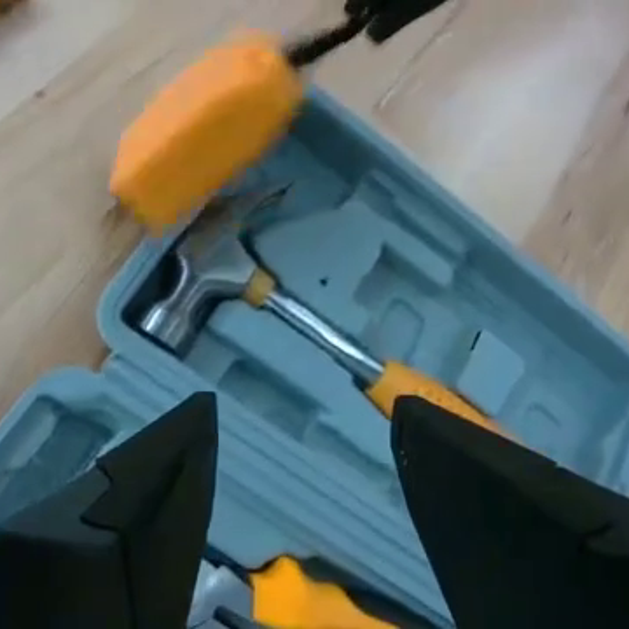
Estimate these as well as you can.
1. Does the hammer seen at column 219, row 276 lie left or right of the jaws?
Left
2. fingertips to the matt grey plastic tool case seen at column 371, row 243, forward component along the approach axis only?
10.8 centimeters
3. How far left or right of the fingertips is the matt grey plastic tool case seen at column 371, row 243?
2.8 centimeters right
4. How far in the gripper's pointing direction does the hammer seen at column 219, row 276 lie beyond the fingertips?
8.0 centimeters
